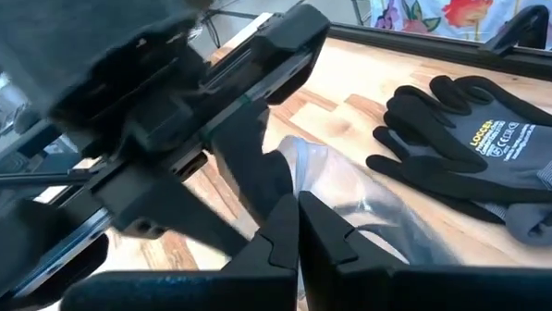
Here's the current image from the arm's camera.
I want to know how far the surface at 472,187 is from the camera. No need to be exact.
around 0.26 meters
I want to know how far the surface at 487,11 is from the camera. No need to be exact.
around 1.06 meters
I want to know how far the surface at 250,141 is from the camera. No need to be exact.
around 0.13 meters
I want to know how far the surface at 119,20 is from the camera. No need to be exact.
around 0.08 meters
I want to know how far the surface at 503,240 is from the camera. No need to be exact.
around 0.24 meters
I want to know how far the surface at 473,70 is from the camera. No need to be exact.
around 0.36 meters
